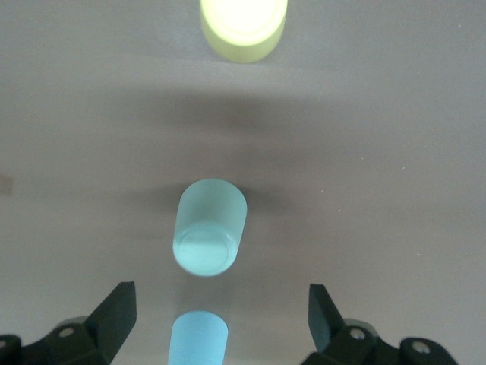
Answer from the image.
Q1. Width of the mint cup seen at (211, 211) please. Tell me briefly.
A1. Side to side, the width of the mint cup seen at (211, 211) is about 6.1 centimeters.

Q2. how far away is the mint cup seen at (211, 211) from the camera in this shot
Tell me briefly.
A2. The camera sees the mint cup seen at (211, 211) at a depth of 26.4 centimeters.

